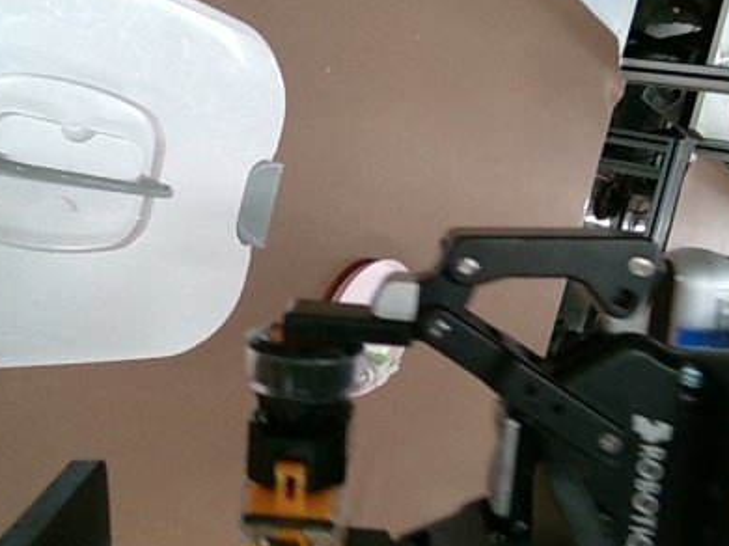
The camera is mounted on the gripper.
Q1. Say the robot moves its gripper 2 centimeters forward in the direction it's pointing. Would the fingertips end up short of where they'd be level with the switch? Reply YES or NO.
A1. YES

Q2. is the gripper's straight-ahead path more than 2 centimeters wide of the switch? Reply YES or NO.
A2. NO

